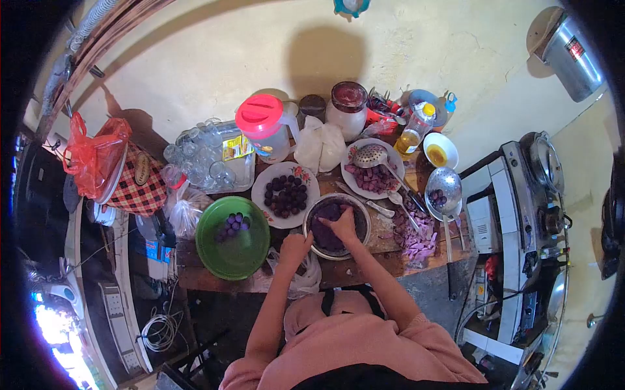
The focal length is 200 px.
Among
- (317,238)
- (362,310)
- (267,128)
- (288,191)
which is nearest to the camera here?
(362,310)

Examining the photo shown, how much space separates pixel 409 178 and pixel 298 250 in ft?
1.47

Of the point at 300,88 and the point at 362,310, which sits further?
the point at 300,88

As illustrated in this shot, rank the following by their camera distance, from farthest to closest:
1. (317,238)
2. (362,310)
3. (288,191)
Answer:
1. (288,191)
2. (317,238)
3. (362,310)

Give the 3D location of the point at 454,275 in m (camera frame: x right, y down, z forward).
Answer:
(1.079, 0.645, 1.256)

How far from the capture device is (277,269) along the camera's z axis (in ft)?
1.43

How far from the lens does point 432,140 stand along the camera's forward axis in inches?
25.52

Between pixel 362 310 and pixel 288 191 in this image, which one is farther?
pixel 288 191

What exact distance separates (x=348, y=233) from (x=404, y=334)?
268mm

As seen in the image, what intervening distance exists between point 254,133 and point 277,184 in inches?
7.64

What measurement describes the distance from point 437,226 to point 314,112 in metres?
0.56

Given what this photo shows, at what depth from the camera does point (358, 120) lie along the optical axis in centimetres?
60.9

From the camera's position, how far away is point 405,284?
4.118ft

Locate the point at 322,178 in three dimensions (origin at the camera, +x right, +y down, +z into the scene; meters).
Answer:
(0.006, -0.057, 0.659)

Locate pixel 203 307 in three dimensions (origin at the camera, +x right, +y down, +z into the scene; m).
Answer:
(-0.823, 0.784, 1.069)

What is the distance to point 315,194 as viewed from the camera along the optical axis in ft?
1.97

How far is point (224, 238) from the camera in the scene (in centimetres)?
58.3

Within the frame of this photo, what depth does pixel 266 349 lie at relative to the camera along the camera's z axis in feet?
1.02

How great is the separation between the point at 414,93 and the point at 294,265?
0.63 meters

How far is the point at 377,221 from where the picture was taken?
59.7 cm

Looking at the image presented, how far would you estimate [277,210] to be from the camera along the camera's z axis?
60.5cm

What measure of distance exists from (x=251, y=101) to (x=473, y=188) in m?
1.60
